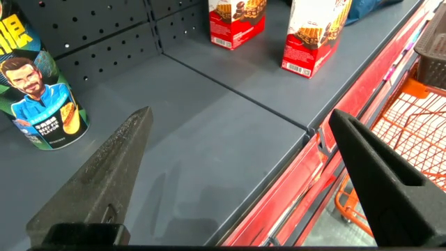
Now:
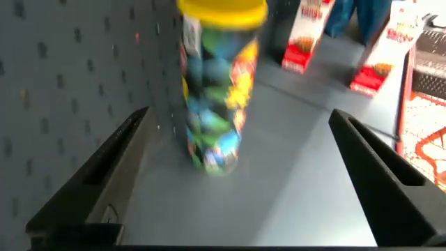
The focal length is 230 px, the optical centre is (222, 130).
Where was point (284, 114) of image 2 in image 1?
[178, 90]
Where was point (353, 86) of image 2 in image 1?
[285, 66]
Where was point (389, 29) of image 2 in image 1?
out of view
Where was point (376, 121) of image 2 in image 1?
[298, 106]
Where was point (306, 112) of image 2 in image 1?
[208, 90]
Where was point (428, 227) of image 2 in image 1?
on the gripper
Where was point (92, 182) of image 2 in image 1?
on the gripper
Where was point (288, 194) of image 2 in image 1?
hidden
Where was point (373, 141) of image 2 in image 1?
on the gripper
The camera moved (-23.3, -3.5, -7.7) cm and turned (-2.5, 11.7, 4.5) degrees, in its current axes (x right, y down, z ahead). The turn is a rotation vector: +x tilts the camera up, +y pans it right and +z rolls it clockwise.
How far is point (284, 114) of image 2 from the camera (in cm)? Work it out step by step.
Match in image 1: (178, 90)
Lens distortion: small
With the camera's turn undone = (178, 90) rotated by (2.5, -11.7, -4.5) degrees = (122, 82)
Parallax in x = 122 - 284 = -162 px
Pixels from centre = 122 - 222 = -100 px
Depth = (focal length * move right - pixels from centre * move ahead) / parallax = (230 * (-23.3) - (-100) * (-7.7)) / (-162) = (-5359 - 770) / (-162) = -6129 / (-162) = 37.8 cm
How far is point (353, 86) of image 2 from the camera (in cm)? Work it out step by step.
Match in image 1: (285, 66)
Lens distortion: small
With the camera's turn undone = (285, 66) rotated by (2.5, -11.7, -4.5) degrees = (232, 54)
Parallax in x = 232 - 353 = -121 px
Pixels from centre = 232 - 222 = 10 px
Depth = (focal length * move right - pixels from centre * move ahead) / parallax = (230 * (-23.3) - 10 * (-7.7)) / (-121) = (-5359 - (-77)) / (-121) = -5282 / (-121) = 43.7 cm
